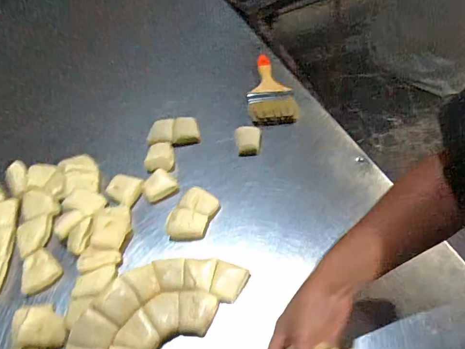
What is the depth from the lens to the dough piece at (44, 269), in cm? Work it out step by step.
Edge pixels: (20, 291), (60, 264)
Actual size parallel to the image plane ≈ 7.0 cm
Apparent size = √((60 − 20)² + (291 − 264)²) = 48 px
Focal length ≈ 380 px
Distance from the camera = focal length × actual size ÷ apparent size = 380 × 7.0 ÷ 48 = 55.4 cm
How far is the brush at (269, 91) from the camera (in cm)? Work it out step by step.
Edge pixels: (266, 55), (266, 125)
Actual size parallel to the image plane ≈ 14.7 cm
Apparent size = 125 − 55 = 70 px
Distance from the camera = focal length × actual size ÷ apparent size = 380 × 14.7 ÷ 70 = 79.8 cm
